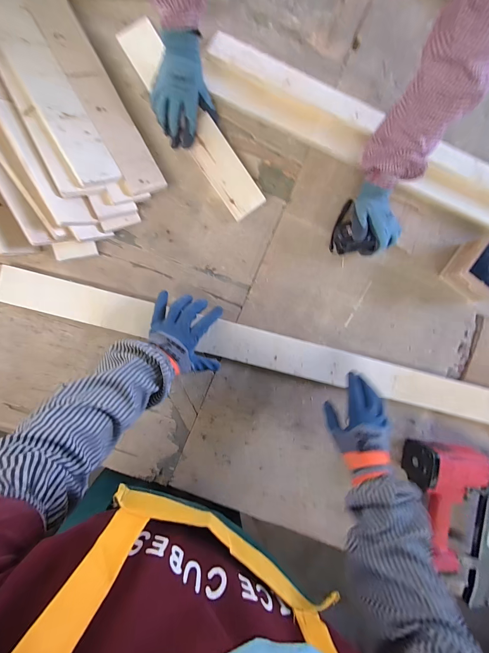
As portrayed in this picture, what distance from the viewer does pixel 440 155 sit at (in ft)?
1.909

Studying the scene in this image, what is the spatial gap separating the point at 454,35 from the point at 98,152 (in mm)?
535

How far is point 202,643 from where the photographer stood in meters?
0.191

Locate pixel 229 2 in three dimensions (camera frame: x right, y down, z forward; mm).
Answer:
(-30, -637, 523)

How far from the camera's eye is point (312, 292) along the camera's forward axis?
0.577 meters

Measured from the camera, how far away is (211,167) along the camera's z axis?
53.1 cm

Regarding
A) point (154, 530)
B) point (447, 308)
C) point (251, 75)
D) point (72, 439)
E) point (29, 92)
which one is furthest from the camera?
point (447, 308)

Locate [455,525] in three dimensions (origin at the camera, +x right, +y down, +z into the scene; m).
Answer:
(0.472, 0.442, 0.642)

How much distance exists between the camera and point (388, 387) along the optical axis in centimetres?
59.2

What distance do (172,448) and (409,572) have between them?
0.428m

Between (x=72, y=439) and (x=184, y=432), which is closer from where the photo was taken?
(x=72, y=439)

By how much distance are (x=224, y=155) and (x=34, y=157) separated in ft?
1.043

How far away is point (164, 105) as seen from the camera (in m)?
0.476

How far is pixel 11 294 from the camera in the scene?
50.8 cm

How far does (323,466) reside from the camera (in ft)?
2.006

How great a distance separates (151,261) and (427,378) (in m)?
0.626

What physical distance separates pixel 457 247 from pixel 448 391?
312mm

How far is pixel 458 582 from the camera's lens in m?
0.631

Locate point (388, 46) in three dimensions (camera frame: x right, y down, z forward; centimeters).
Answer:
(30.2, -59.1, 57.1)

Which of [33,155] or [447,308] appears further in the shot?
[447,308]

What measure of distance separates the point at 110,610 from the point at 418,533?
1.293ft

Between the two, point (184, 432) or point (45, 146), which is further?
point (184, 432)

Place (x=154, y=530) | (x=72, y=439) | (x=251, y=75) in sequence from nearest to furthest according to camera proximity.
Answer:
(x=154, y=530) → (x=72, y=439) → (x=251, y=75)
